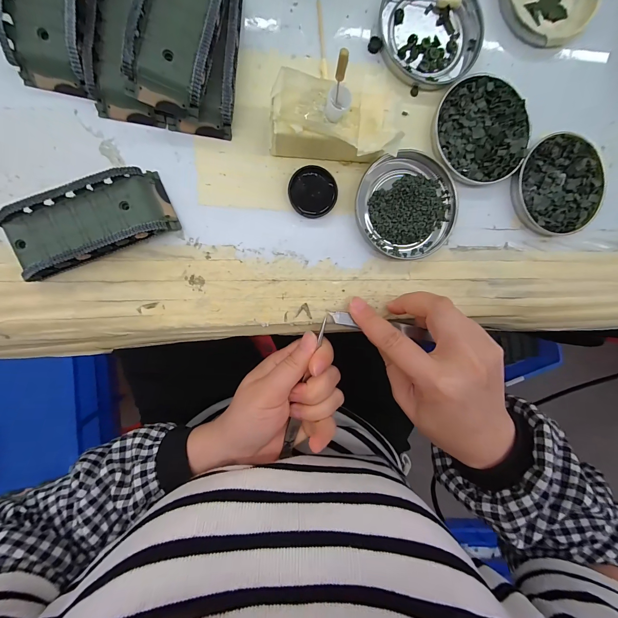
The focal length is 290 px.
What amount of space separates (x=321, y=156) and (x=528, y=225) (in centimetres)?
18.2

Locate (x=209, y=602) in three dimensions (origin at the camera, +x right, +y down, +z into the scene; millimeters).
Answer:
(-48, 142, 140)

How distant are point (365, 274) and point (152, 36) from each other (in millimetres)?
199

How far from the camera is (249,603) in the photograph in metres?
0.14

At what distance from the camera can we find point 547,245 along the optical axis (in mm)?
245

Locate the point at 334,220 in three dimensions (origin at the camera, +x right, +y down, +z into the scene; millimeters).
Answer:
(20, -68, 220)

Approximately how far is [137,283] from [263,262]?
90 millimetres

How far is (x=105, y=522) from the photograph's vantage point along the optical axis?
22.6 centimetres

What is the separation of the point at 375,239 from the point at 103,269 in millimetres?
197

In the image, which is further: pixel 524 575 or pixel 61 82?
pixel 524 575

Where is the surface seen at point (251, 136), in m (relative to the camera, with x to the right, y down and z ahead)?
(-0.042, -0.125, 0.209)

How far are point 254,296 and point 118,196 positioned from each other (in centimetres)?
10.9

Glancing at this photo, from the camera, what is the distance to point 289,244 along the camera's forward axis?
0.714 ft

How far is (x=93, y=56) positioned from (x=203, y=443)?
27.2cm

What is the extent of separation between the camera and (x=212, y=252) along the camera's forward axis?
0.21m

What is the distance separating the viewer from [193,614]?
13.4 cm

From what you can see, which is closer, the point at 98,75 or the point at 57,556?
the point at 98,75

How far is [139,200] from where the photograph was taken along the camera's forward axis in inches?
7.43

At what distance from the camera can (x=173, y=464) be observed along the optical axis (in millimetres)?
237

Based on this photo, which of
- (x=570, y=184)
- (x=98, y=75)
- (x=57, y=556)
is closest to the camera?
(x=98, y=75)

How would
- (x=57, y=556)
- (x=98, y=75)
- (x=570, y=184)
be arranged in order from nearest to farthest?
(x=98, y=75), (x=57, y=556), (x=570, y=184)

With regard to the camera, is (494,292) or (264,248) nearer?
(264,248)

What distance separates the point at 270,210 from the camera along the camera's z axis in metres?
0.21
